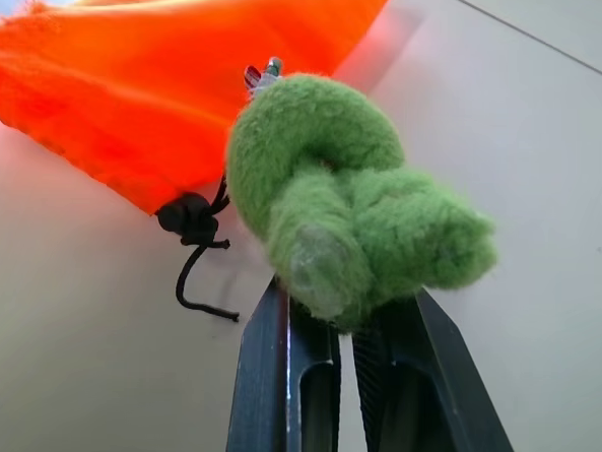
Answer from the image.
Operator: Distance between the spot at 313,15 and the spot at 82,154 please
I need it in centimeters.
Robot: 13 centimeters
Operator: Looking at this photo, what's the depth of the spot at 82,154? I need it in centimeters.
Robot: 16 centimeters
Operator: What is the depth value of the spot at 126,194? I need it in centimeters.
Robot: 16 centimeters
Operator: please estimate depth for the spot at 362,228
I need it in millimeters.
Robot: 62 millimeters
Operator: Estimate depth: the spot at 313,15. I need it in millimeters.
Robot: 207 millimeters
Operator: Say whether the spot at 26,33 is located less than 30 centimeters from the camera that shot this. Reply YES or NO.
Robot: YES
